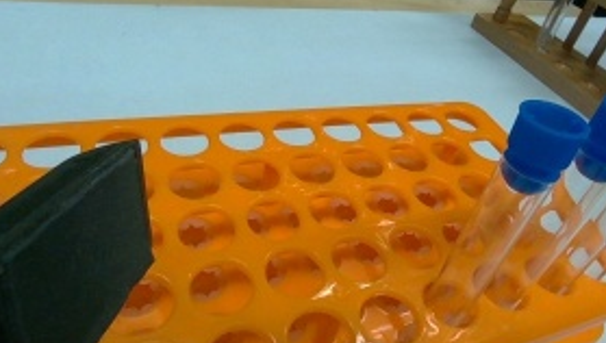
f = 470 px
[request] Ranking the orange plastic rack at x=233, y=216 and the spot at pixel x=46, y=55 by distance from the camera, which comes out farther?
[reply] The spot at pixel x=46, y=55.
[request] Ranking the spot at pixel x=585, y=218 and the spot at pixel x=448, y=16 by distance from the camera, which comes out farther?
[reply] The spot at pixel x=448, y=16.
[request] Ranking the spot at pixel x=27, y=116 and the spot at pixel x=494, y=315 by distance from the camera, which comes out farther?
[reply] The spot at pixel x=27, y=116.
